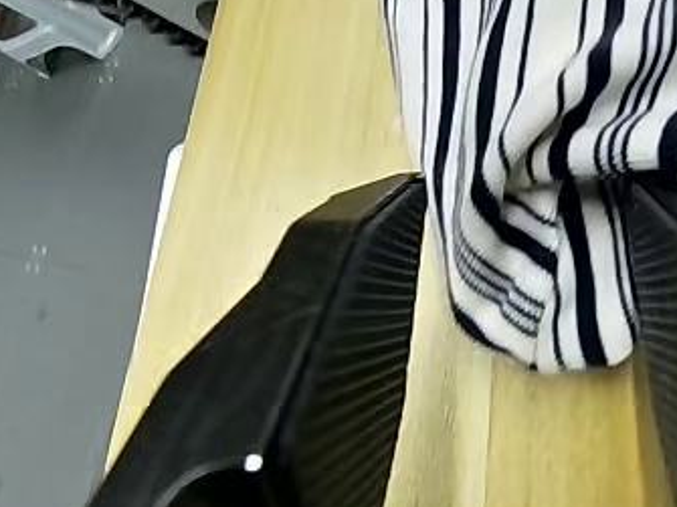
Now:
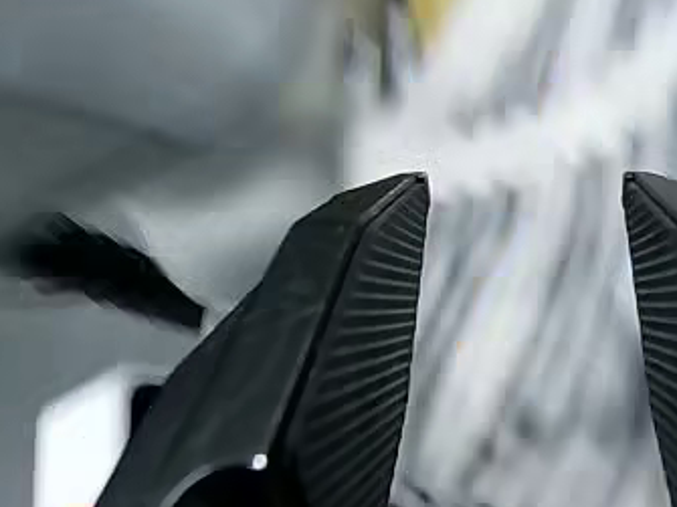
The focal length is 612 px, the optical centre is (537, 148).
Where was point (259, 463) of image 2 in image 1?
on the gripper
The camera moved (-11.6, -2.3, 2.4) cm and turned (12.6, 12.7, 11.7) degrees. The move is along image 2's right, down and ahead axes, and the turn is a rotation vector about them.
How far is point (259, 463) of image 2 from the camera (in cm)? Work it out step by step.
Match in image 1: it moves with the camera, so can't triangulate
Estimated depth ≈ 5.2 cm
